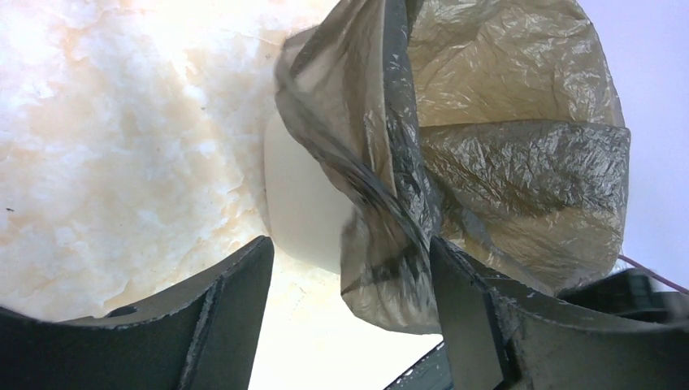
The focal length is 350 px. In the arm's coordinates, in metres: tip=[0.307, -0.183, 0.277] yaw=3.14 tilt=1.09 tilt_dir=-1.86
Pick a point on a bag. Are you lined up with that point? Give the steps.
Bag: pixel (390, 236)
Where the gripper would land, going straight down: (235, 243)
Error right in the image: about 0.022 m
Error up in the image: about 0.003 m
Image right, in the arm's axes = (cos(yaw), sin(yaw)) = (cos(3.14), sin(3.14)) = (-1.000, 0.002)
Image up, in the arm's axes = (-sin(yaw), cos(yaw)) = (-0.002, -1.000)
Move = error right * image right + error up * image up = 0.022 * (-1.000, 0.002) + 0.003 * (-0.002, -1.000) = (-0.022, -0.003) m
Goal = tip + move = (0.307, -0.183) + (-0.022, -0.003) = (0.285, -0.186) m
Length of the move = sqrt((-0.022)^2 + (-0.003)^2) = 0.022 m
Lined up (within 0.02 m)? 0.022 >= 0.02, so no
